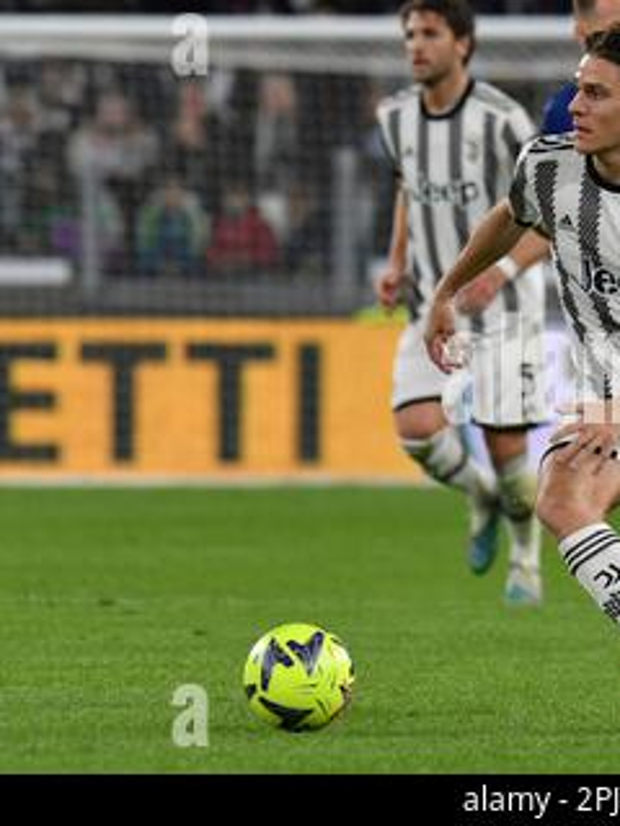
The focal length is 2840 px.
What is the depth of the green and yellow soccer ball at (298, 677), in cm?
744.9
